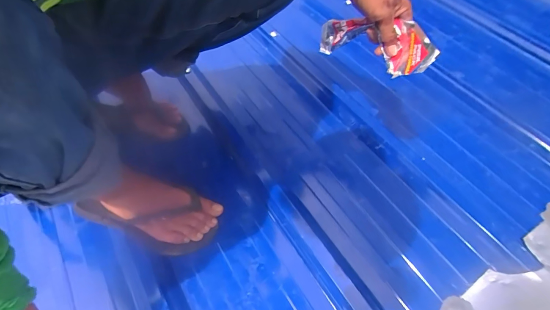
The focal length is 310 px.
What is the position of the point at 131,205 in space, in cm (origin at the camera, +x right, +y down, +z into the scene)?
(-23.7, 8.3, 51.5)

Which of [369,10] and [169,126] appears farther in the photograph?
[169,126]

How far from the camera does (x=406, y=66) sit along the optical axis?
45.3 centimetres

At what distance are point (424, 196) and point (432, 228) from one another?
58 mm

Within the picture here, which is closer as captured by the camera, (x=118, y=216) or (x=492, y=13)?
(x=118, y=216)

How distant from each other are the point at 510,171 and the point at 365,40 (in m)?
0.437

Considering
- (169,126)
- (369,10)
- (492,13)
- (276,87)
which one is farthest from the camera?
(492,13)

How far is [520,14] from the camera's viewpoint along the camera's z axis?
79.7 cm

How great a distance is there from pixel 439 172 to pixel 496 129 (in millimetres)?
153

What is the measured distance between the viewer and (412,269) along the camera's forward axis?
1.622 ft

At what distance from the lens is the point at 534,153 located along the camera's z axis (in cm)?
61.8

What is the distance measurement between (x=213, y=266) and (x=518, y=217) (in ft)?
1.717

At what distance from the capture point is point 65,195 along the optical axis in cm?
31.0

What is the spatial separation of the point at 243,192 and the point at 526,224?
19.24 inches

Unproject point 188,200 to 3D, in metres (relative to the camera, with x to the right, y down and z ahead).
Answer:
(-0.149, 0.079, 0.538)

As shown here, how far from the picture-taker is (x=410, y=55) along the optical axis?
45.1cm

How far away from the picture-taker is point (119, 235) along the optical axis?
531mm

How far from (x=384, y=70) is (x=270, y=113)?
296 mm

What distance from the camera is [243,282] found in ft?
1.635

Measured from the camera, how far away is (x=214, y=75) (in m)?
0.754

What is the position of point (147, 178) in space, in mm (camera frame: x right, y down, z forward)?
(-219, 40, 534)

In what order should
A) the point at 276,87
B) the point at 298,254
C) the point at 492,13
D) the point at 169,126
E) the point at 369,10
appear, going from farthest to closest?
the point at 492,13, the point at 276,87, the point at 169,126, the point at 298,254, the point at 369,10

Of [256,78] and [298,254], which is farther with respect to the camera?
[256,78]
